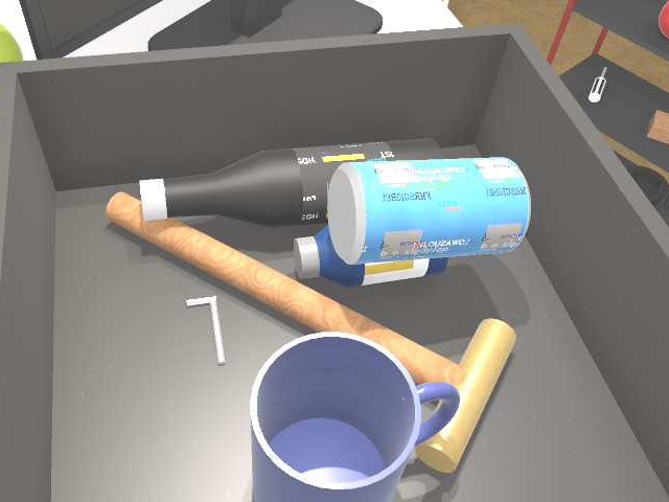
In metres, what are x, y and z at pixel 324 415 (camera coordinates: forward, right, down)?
(0.439, -0.006, 0.107)

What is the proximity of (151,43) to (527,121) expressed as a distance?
0.384 metres

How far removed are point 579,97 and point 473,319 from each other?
1.067 m

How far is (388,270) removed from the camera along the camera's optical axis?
490 millimetres

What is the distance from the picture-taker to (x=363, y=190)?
41.0 cm

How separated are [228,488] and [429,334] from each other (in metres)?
0.179

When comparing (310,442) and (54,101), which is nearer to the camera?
(310,442)

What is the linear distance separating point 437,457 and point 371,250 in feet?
0.438

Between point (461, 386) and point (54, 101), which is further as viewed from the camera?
point (54, 101)

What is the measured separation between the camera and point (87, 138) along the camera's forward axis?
52.0 cm

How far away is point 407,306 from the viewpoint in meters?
0.509

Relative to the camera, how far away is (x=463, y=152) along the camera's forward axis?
2.051ft

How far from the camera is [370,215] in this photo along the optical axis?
40.9 cm

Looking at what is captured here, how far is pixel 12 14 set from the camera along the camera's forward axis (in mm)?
713

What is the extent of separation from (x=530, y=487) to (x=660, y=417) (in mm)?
92

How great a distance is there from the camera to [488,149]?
0.607 metres

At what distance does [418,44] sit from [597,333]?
0.254 m

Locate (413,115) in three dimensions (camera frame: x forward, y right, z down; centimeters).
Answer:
(58.6, 6.8, -11.7)

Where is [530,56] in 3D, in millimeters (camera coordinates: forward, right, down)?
(524, 150, -149)

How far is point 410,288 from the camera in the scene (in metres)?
0.520
